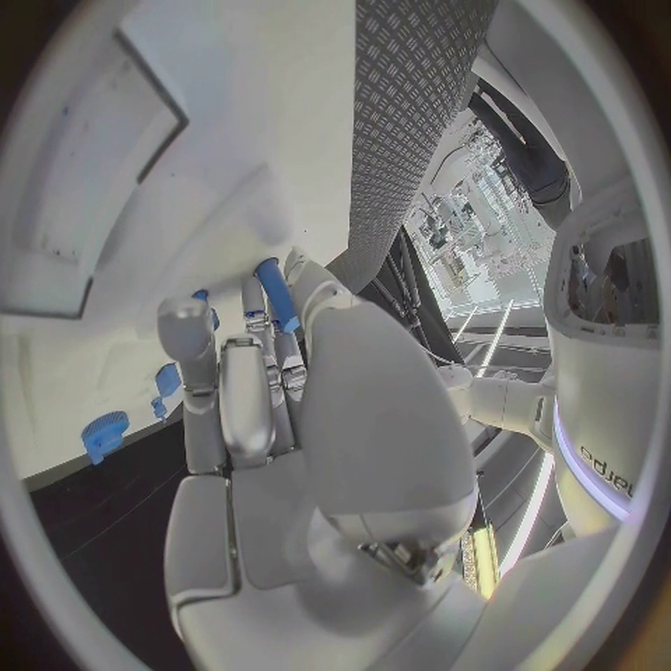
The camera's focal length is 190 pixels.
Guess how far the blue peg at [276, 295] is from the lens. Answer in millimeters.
121 millimeters.
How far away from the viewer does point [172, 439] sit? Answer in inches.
Roughly 24.4 inches from the viewpoint.
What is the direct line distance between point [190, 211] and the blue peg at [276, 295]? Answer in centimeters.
It comes to 6.8 centimeters.
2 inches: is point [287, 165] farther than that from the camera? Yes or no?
Yes.
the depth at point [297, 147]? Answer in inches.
Around 2.9 inches.
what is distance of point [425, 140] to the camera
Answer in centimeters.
That's 11.8 centimeters.
